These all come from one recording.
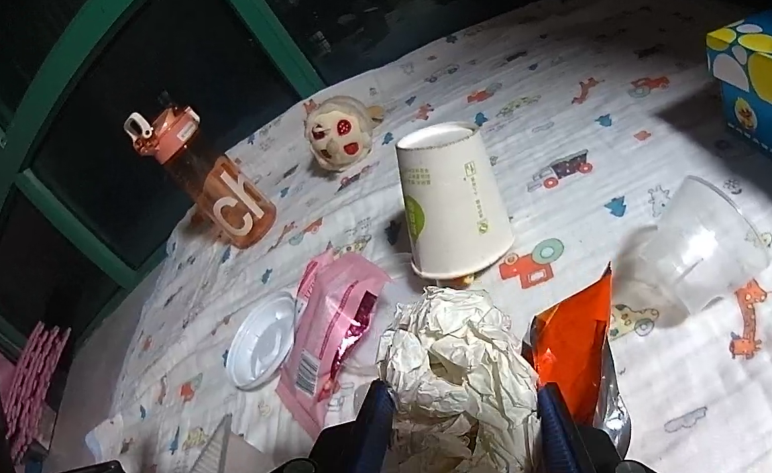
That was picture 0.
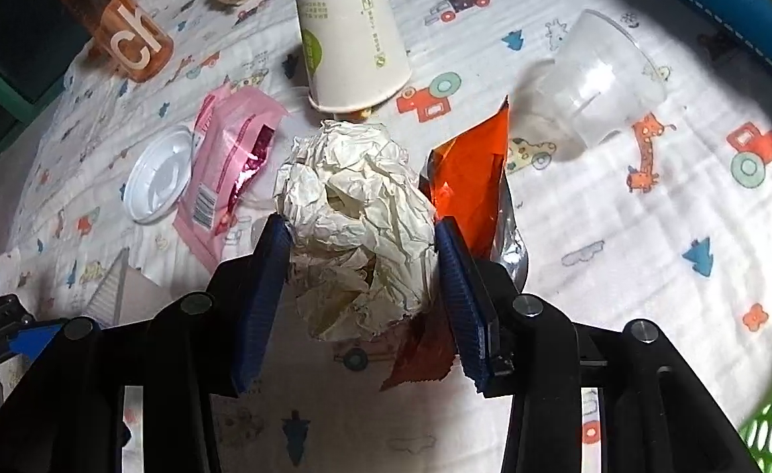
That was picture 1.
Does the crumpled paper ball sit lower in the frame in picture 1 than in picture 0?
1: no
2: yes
1
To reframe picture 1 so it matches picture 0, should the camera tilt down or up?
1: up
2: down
1
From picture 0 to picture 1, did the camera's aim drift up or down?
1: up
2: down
2
